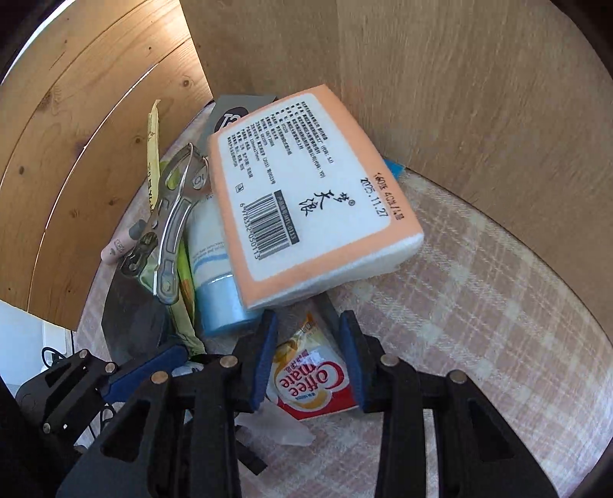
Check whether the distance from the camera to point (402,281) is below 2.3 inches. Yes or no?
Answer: No
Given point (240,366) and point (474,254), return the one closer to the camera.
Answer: Point (240,366)
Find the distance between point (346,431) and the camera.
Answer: 4.2 inches
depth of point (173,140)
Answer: 8.3 inches
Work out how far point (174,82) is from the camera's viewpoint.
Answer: 6.8 inches
